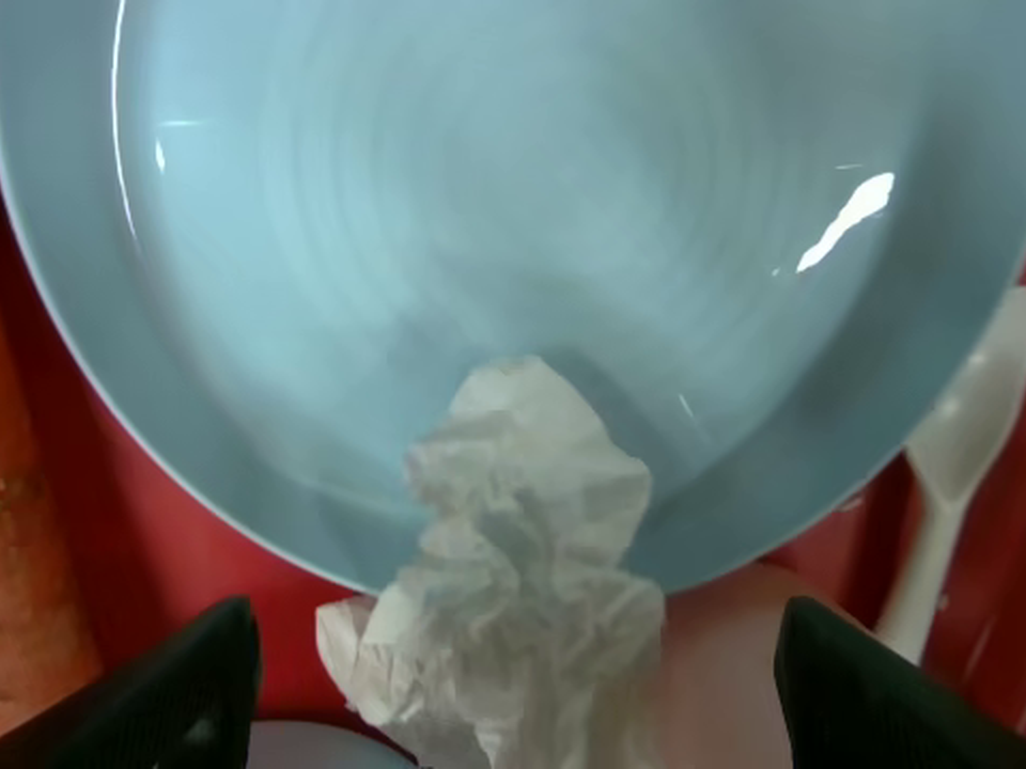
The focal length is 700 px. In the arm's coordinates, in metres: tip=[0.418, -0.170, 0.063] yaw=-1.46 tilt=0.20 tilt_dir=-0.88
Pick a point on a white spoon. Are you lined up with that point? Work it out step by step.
White spoon: at (958, 438)
Spot straight below the gripper: (482, 488)
Gap right in the image ≈ 0.119 m
Gap up in the image ≈ -0.004 m
Image right, in the arm's axes = (cos(yaw), sin(yaw)) = (cos(-1.46), sin(-1.46)) = (0.111, -0.994)
Image up, in the arm's axes = (-sin(yaw), cos(yaw)) = (0.994, 0.111)
Move = gap right * image right + gap up * image up = 0.119 * (0.111, -0.994) + (-0.004) * (0.994, 0.111) = (0.009, -0.119) m
Goal = tip + move = (0.418, -0.170) + (0.009, -0.119) = (0.427, -0.289) m
Length of the move = sqrt(0.009^2 + (-0.119)^2) = 0.119 m
Lined up (within 0.02 m)? 0.119 >= 0.02, so no
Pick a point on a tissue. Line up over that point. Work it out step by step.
Tissue: at (492, 663)
Spot straight below the gripper: (482, 488)
Gap right in the image ≈ 0.001 m
Gap up in the image ≈ -0.034 m
Image right, in the arm's axes = (cos(yaw), sin(yaw)) = (cos(-1.46), sin(-1.46)) = (0.111, -0.994)
Image up, in the arm's axes = (-sin(yaw), cos(yaw)) = (0.994, 0.111)
Move = gap right * image right + gap up * image up = 0.001 * (0.111, -0.994) + (-0.034) * (0.994, 0.111) = (-0.034, -0.005) m
Goal = tip + move = (0.418, -0.170) + (-0.034, -0.005) = (0.384, -0.175) m
Length of the move = sqrt((-0.034)^2 + (-0.005)^2) = 0.034 m
Lined up to begin with (within 0.02 m)? 0.034 >= 0.02, so no
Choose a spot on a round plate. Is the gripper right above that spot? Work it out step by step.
Round plate: at (697, 195)
Spot straight below the gripper: (482, 488)
Gap right in the image ≈ 0.047 m
Gap up in the image ≈ 0.053 m
Image right, in the arm's axes = (cos(yaw), sin(yaw)) = (cos(-1.46), sin(-1.46)) = (0.111, -0.994)
Image up, in the arm's axes = (-sin(yaw), cos(yaw)) = (0.994, 0.111)
Move = gap right * image right + gap up * image up = 0.047 * (0.111, -0.994) + 0.053 * (0.994, 0.111) = (0.058, -0.041) m
Goal = tip + move = (0.418, -0.170) + (0.058, -0.041) = (0.476, -0.211) m
Length of the move = sqrt(0.058^2 + (-0.041)^2) = 0.071 m
Lined up (within 0.02 m)? 0.071 >= 0.02, so no
